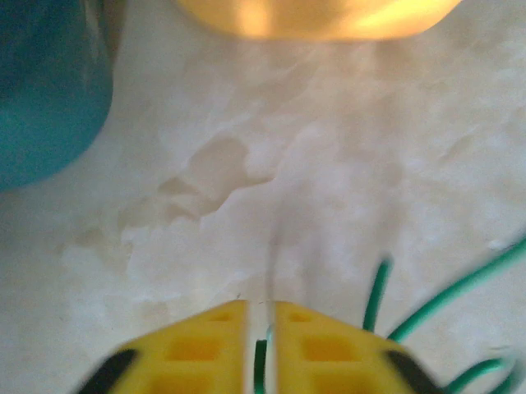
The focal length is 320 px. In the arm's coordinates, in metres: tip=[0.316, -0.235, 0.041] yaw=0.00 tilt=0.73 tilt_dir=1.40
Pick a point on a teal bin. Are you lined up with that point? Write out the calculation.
Teal bin: at (55, 67)
Going straight down, the gripper lands at: (247, 309)
Gap right in the image ≈ -0.054 m
Gap up in the image ≈ 0.059 m
Image right, in the arm's axes = (cos(yaw), sin(yaw)) = (cos(0.00), sin(0.00)) = (1.000, 0.000)
Image up, in the arm's axes = (-sin(yaw), cos(yaw)) = (0.000, 1.000)
Move = gap right × image right + gap up × image up = -0.054 × (1.000, 0.000) + 0.059 × (0.000, 1.000) = (-0.054, 0.059) m
Goal = tip + move = (0.316, -0.235) + (-0.054, 0.059) = (0.262, -0.176) m
Distance to move = √((-0.054)² + 0.059²) = 0.080 m
Lined up (within 0.02 m)? 0.080 ≥ 0.02, so no
